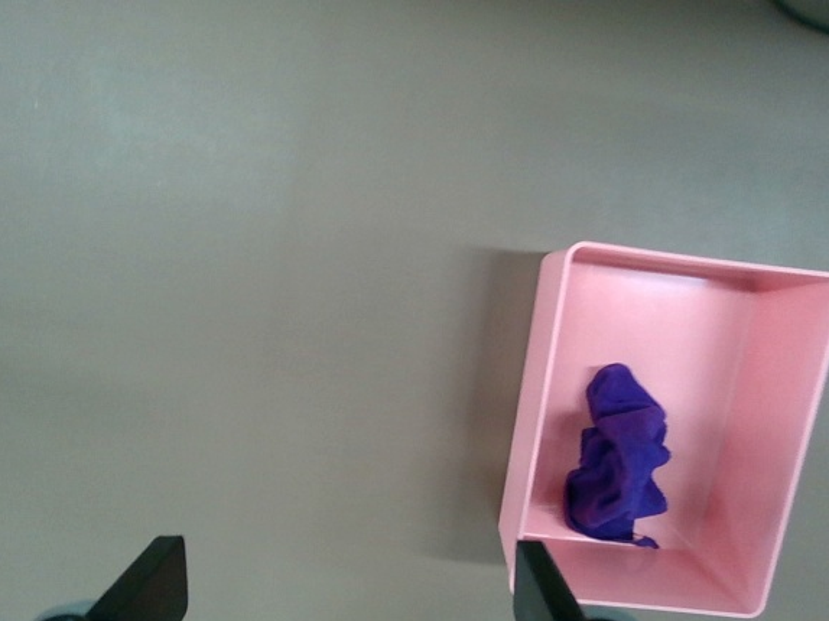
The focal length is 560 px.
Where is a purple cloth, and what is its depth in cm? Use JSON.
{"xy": [613, 490], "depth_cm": 51.3}
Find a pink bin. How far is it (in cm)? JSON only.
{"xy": [728, 340], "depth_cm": 56.9}
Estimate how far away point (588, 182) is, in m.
0.538
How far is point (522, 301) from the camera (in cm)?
55.8
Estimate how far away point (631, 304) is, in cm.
56.0
